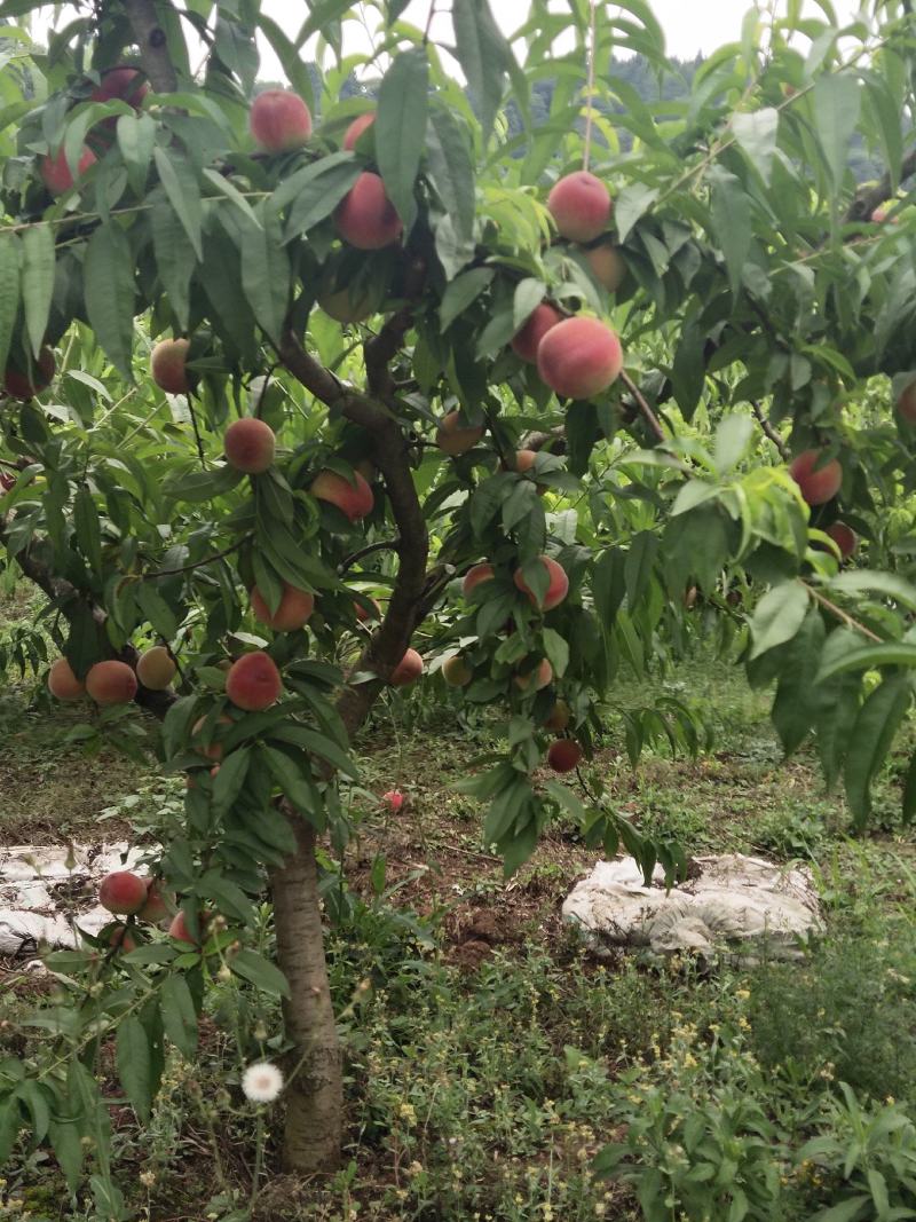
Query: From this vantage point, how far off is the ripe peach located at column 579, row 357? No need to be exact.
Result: ~5 feet.
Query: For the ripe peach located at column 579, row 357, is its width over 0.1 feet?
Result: Yes.
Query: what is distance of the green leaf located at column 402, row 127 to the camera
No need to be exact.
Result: ~4 feet.
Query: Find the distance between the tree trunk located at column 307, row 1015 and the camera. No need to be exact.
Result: ~7 feet.
